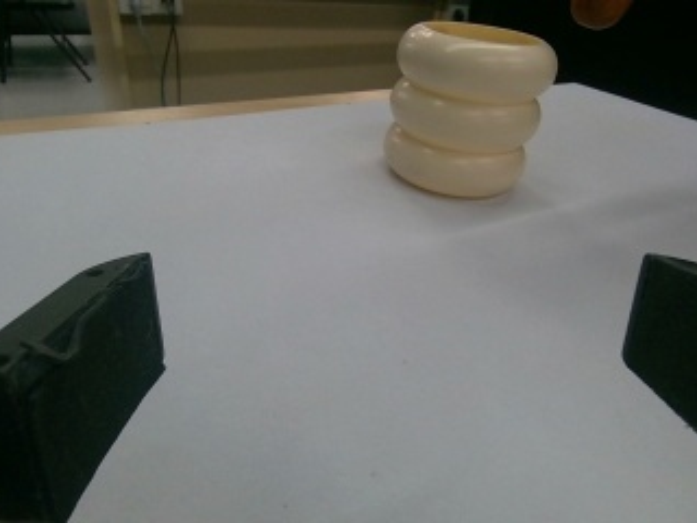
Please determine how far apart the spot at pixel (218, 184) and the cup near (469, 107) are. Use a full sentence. The vector from the spot at pixel (218, 184) to the cup near (469, 107) has a length of 169 mm.
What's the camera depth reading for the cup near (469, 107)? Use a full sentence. From the lens, the cup near (469, 107) is about 295 mm away.
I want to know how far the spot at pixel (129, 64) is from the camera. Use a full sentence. In this image, the depth of the spot at pixel (129, 64) is roughly 1391 mm.
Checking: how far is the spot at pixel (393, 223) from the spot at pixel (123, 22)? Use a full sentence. From the spot at pixel (393, 223) to the spot at pixel (123, 22) it is 1395 mm.
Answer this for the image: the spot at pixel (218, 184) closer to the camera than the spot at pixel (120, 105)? Yep
